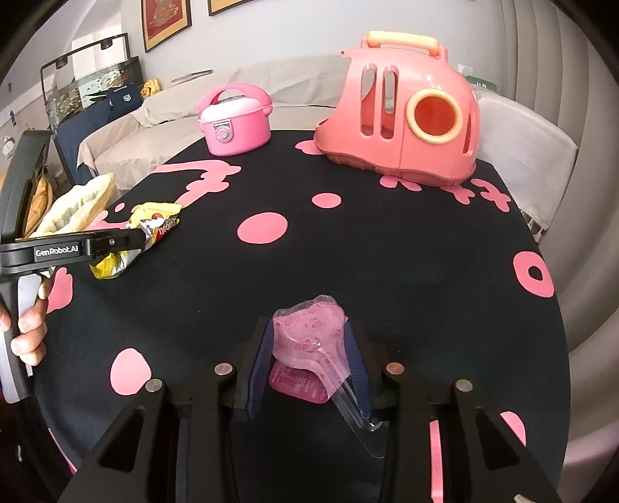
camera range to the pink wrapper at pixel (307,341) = 4.9 inches
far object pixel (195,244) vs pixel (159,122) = pixel (159,122)
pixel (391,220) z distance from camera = 7.9 inches
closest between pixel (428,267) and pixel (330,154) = pixel (428,267)
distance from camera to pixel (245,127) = 11.8 inches
